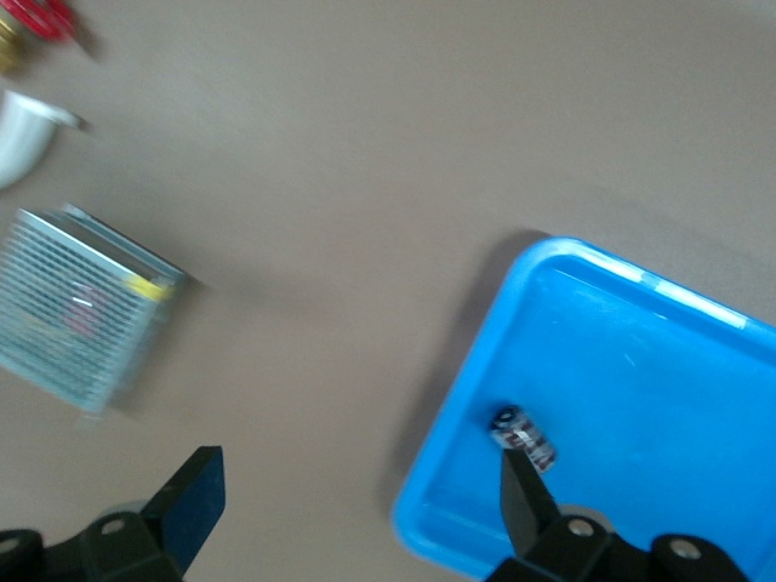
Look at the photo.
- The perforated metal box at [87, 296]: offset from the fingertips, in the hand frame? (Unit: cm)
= 20.0 left, 4.8 up and 16.2 forward
